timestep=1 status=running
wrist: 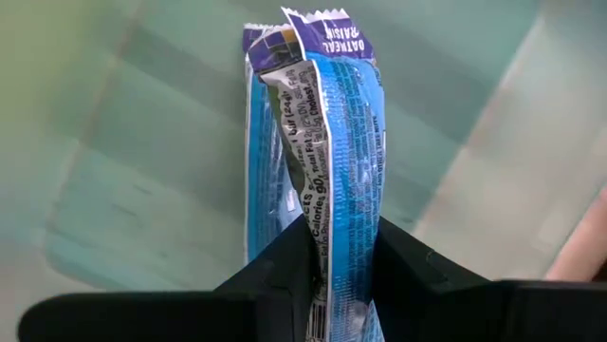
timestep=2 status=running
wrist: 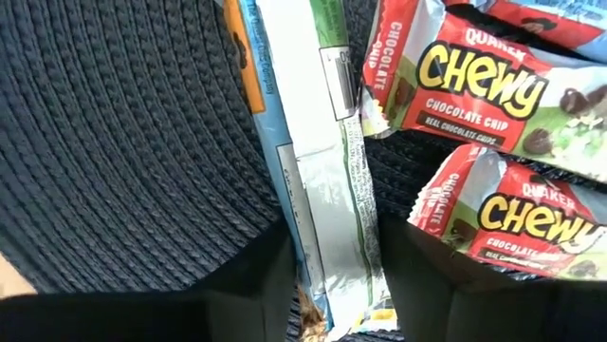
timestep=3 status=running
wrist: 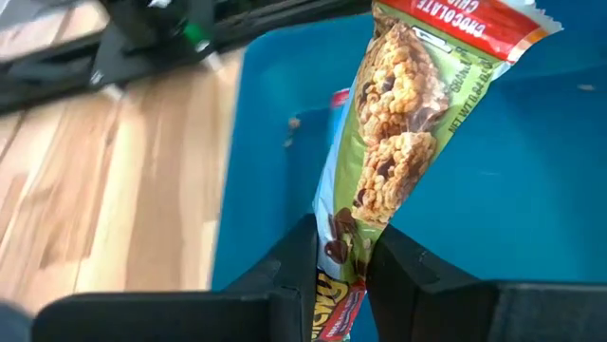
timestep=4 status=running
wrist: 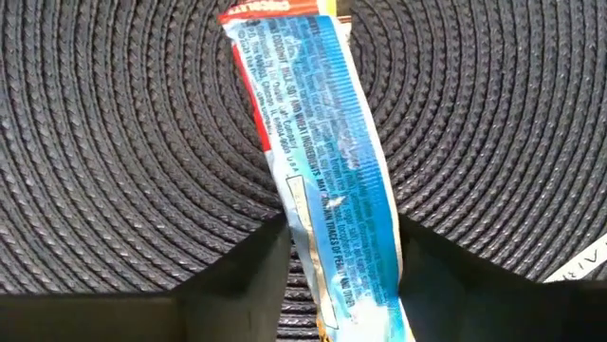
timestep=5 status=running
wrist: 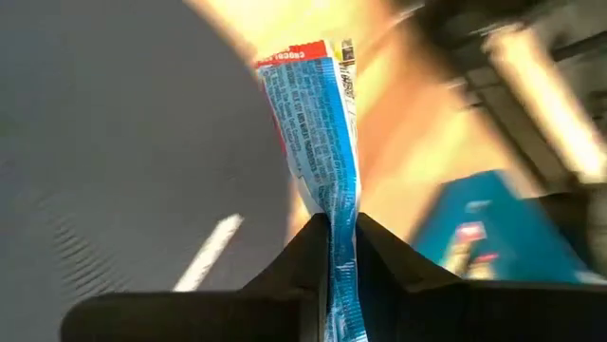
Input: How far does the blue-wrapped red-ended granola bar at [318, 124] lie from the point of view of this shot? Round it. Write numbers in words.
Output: Four inches
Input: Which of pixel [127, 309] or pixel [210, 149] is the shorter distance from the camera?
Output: Pixel [127, 309]
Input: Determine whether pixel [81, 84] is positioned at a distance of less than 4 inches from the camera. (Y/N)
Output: N
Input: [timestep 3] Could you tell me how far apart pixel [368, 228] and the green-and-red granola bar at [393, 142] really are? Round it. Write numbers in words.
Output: One inch
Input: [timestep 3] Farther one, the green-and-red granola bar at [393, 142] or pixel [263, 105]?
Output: Pixel [263, 105]
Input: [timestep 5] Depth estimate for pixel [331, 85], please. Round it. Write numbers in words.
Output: Four inches
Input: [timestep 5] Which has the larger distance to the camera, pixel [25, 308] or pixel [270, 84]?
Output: Pixel [25, 308]
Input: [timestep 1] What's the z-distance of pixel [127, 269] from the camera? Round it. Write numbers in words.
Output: Six inches
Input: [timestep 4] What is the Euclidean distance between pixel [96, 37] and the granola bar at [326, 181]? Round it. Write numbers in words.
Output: Three inches
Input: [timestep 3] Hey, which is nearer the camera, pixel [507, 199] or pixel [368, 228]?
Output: Pixel [368, 228]
